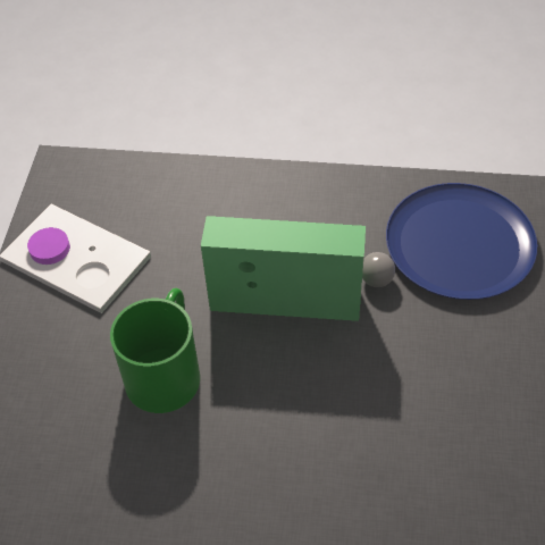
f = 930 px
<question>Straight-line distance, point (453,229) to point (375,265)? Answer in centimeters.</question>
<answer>About 13 cm</answer>
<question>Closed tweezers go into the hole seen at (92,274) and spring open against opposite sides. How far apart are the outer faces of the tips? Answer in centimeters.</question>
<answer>About 4 cm</answer>
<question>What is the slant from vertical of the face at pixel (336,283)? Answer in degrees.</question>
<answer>About 0 deg</answer>
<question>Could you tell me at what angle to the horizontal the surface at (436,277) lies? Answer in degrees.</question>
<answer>About 0 deg</answer>
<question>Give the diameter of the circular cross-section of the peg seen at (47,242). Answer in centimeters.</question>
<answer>About 5 cm</answer>
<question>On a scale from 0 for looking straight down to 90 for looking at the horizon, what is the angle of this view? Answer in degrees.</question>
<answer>About 38 deg</answer>
